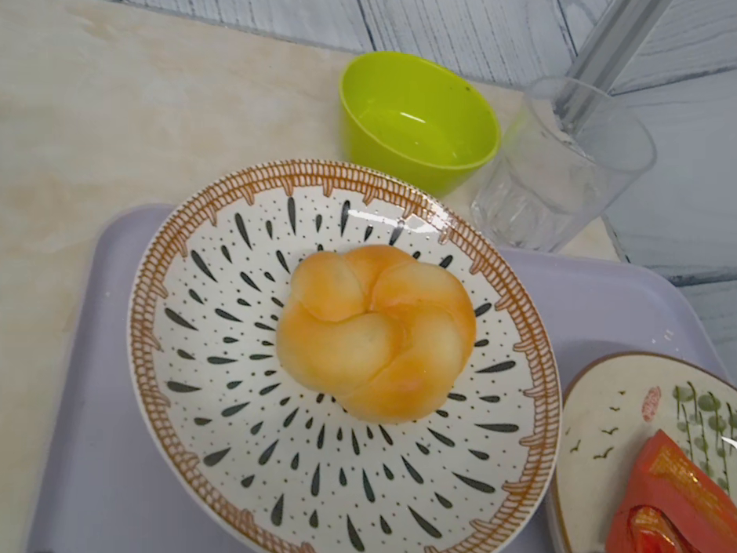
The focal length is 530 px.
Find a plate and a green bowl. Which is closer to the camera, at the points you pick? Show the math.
Plate: pixel (367, 504), depth ~ 22.1 cm
Green bowl: pixel (419, 121), depth ~ 39.7 cm
Compare the depths: 22.1 < 39.7
Closer: plate
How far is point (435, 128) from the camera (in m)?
0.40
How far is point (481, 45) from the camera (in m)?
0.48
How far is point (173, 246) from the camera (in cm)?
24.5
